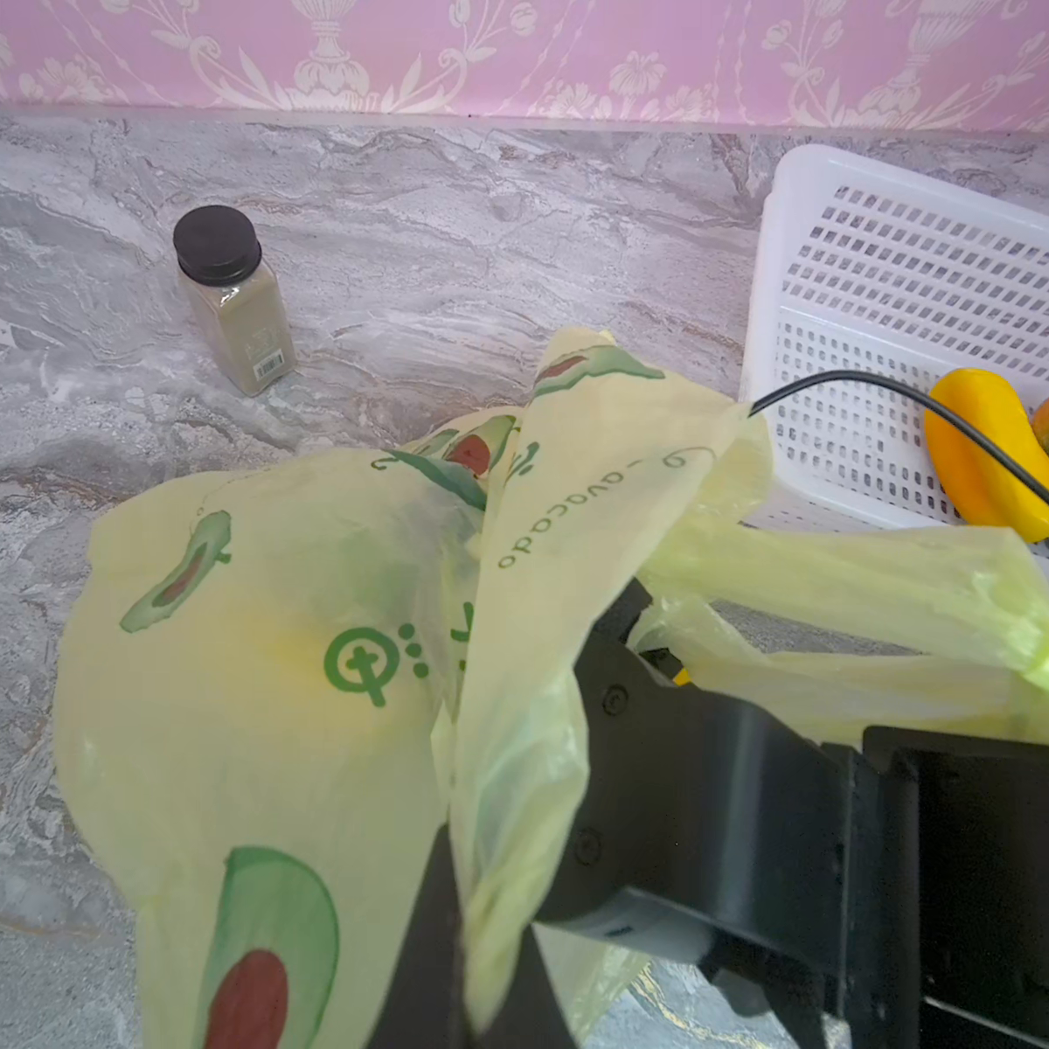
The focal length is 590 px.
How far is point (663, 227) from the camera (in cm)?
50.8
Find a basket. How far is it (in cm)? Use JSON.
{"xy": [912, 278], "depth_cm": 44.1}
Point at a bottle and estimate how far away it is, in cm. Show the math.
Position in the image: (230, 281)
Opposite edges: (195, 313), (277, 281)
Size in the image = √((277 - 195)² + (313 - 281)²) = 88 px
Real size ≈ 4.9 cm
Distance from the camera = focal length × real size / size in the image = 590 × 4.9 / 88 = 32.9 cm
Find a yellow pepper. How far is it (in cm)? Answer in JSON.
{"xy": [988, 493], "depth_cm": 39.1}
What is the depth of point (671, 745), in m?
0.112
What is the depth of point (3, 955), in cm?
27.4
